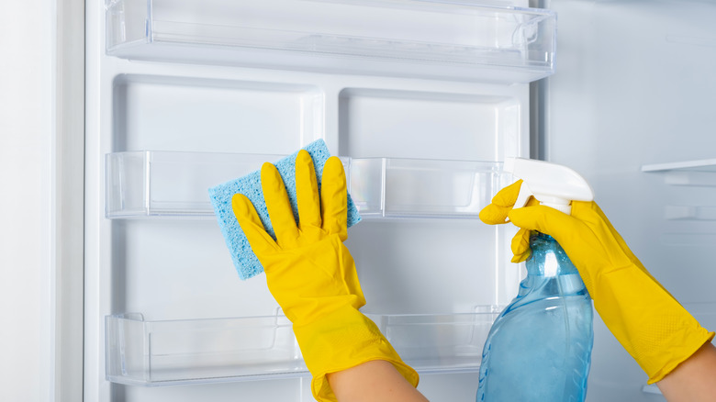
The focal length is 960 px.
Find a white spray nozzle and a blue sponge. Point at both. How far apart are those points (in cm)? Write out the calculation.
White spray nozzle: pixel (548, 184), depth ≈ 101.4 cm
Blue sponge: pixel (258, 202), depth ≈ 108.9 cm
Offset in the image plane ≈ 31.3 cm
Depth offset = 108.9 - 101.4 = 7.5 cm
Straight-line distance = √(offset in the image plane² + depth offset²) = √(31.3² + 7.5²) = 32.2 cm
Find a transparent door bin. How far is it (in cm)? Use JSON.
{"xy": [364, 176], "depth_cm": 116.6}
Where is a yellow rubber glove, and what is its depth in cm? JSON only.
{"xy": [316, 272], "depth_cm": 106.9}
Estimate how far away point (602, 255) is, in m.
1.032
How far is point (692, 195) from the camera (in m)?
1.370
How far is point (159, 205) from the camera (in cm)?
110.4
